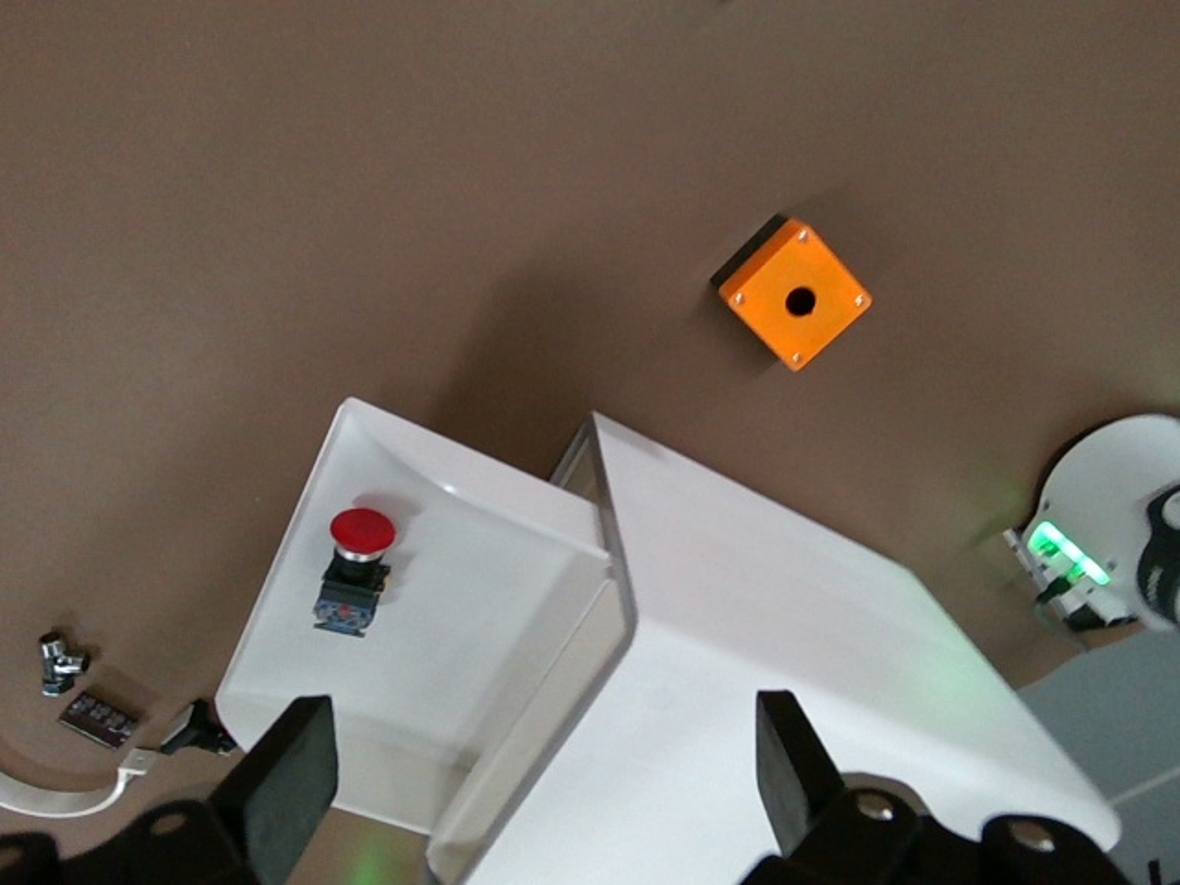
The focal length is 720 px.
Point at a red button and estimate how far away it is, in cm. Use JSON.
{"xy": [365, 533], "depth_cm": 42.7}
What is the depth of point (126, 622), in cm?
66.2
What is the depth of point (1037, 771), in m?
0.42
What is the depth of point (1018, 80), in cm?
49.6
